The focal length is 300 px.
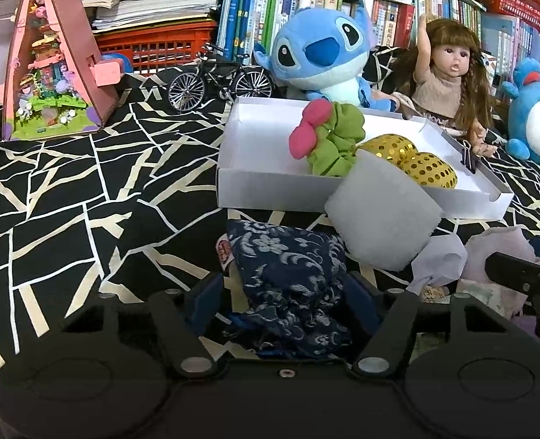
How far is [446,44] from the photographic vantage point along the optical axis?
37.9 cm

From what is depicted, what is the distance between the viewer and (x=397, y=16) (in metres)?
0.457

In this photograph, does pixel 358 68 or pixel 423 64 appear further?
pixel 423 64

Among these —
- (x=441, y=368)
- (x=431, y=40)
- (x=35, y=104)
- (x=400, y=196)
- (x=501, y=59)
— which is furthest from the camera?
(x=501, y=59)

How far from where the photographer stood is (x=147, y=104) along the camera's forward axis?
44.4cm

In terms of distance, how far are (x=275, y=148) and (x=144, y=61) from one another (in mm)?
310

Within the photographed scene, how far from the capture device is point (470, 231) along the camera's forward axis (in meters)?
0.245

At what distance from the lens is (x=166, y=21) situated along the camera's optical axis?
0.384 m

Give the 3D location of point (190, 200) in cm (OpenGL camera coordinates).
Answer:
(-6.6, 1.6, -24.7)

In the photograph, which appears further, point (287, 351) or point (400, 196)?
point (400, 196)

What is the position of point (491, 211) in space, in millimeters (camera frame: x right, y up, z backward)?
(230, 5, -254)

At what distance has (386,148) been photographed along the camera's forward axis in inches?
11.75

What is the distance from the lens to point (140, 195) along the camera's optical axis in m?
0.246

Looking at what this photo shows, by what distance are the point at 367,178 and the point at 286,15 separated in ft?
1.398

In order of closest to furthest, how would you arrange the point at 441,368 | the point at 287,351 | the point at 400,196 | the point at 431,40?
the point at 441,368
the point at 287,351
the point at 400,196
the point at 431,40

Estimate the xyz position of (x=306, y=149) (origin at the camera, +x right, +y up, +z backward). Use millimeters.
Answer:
(34, 65, -278)

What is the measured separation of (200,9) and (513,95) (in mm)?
630

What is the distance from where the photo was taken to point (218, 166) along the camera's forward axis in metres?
0.229

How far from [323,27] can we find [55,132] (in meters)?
0.407

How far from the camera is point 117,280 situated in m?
0.169

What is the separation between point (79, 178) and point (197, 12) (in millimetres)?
308

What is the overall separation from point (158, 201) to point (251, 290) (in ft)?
0.450

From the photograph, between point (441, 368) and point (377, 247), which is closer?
point (441, 368)
